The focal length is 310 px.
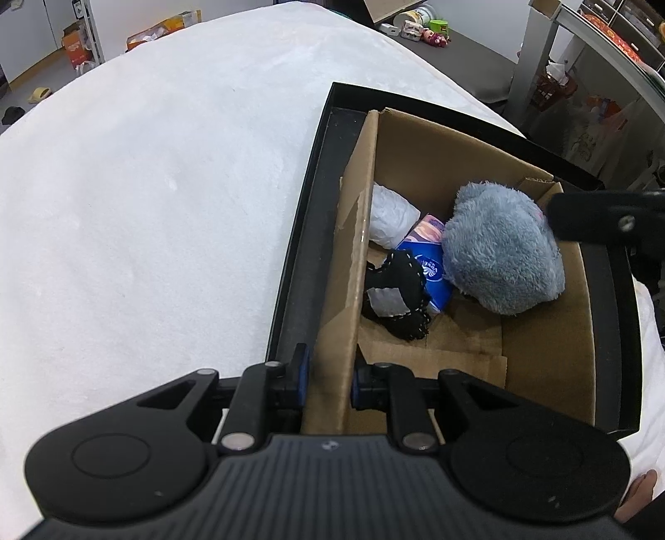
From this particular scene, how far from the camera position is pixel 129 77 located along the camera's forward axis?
32.4 centimetres

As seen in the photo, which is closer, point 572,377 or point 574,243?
point 572,377

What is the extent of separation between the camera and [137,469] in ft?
0.146

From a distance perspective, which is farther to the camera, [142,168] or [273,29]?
[273,29]

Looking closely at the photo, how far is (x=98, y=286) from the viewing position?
19.9cm

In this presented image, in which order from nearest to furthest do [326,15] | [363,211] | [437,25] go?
[363,211] < [326,15] < [437,25]

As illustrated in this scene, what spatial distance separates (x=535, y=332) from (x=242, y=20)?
65.8 centimetres

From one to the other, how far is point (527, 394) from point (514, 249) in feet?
0.349

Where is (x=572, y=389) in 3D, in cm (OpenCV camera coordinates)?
(14.6, 6.7, 13.1)

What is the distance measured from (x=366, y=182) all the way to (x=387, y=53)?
416mm

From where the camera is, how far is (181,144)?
10.60 inches

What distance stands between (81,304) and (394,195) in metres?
0.264

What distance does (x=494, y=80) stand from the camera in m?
0.495

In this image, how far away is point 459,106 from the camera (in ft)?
1.157

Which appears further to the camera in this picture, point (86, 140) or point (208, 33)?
point (208, 33)

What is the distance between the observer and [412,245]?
8.22 inches

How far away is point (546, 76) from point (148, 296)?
2.386ft

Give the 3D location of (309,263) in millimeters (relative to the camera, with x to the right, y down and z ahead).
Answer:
(-14, -10, 229)

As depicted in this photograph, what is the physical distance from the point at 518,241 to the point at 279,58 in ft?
1.315

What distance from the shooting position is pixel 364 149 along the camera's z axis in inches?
6.14

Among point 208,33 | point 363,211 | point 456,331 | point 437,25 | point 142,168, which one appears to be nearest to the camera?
point 363,211

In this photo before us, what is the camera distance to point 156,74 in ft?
1.074

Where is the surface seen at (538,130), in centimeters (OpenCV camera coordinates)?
(61.7, -43.1, 67.4)
